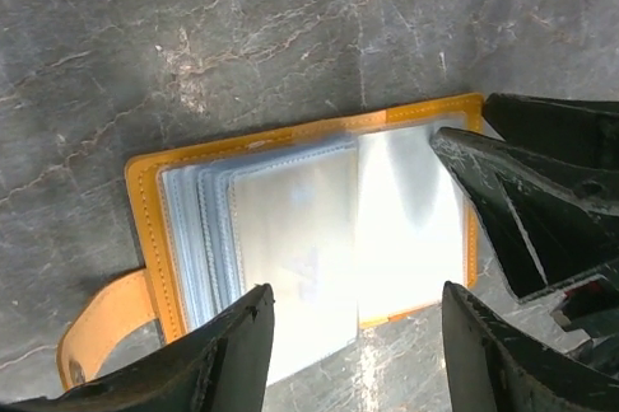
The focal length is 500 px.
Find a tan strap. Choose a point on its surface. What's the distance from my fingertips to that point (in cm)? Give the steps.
Where the fingertips would meet: pixel (356, 297), depth ~ 14.9 cm
Tan strap: pixel (121, 307), depth ~ 17.3 cm
Forward = object depth - fingertip depth = 17.3 - 14.9 = 2.4 cm
Right of the fingertips ~ -8.2 cm
Down from the fingertips ~ 0.7 cm
Total distance = sqrt(forward**2 + right**2 + down**2) = sqrt(2.4**2 + (-8.2)**2 + 0.7**2) = 8.6 cm
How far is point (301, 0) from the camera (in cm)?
17.0
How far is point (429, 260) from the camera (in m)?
0.25
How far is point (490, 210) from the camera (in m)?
0.21
